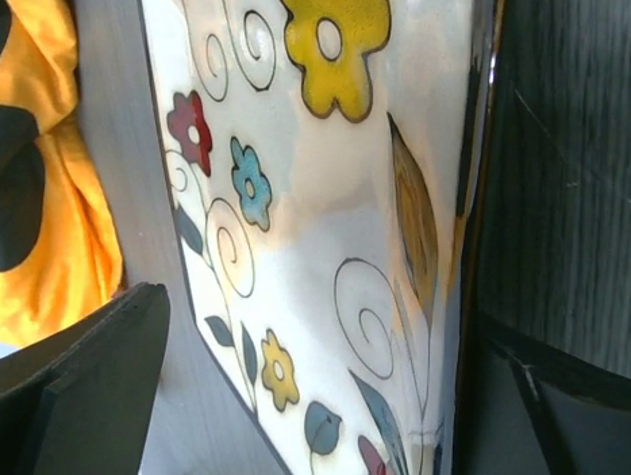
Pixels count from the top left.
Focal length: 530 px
Point <569, 137> lies at roughly 5 inches from the camera.
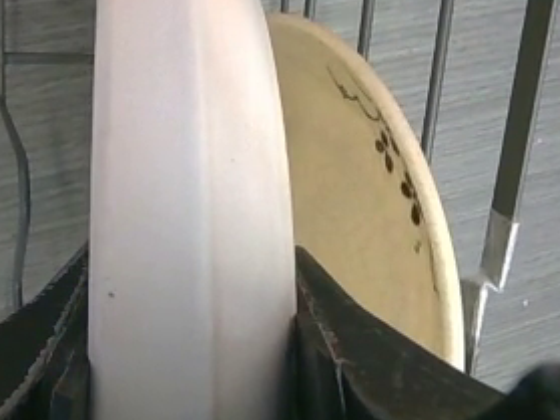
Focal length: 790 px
Point <294, 270> lies at roughly 5 inches from the camera.
